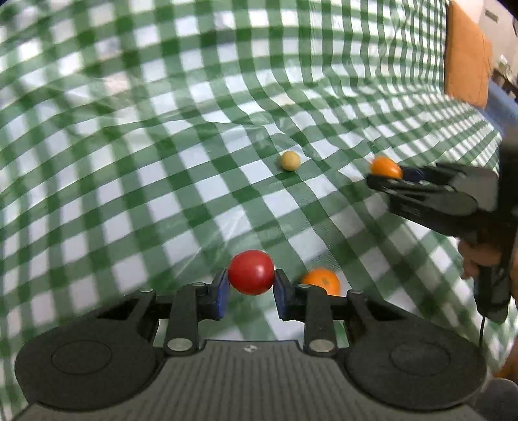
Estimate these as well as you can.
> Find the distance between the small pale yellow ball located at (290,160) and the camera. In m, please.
0.290 m
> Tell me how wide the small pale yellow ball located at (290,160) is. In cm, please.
2.5 cm
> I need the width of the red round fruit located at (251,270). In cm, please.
2.7 cm
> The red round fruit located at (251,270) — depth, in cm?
13.3 cm
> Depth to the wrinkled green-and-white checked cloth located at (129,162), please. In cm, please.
28.4 cm
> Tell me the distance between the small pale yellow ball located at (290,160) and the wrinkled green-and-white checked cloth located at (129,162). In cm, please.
21.0 cm
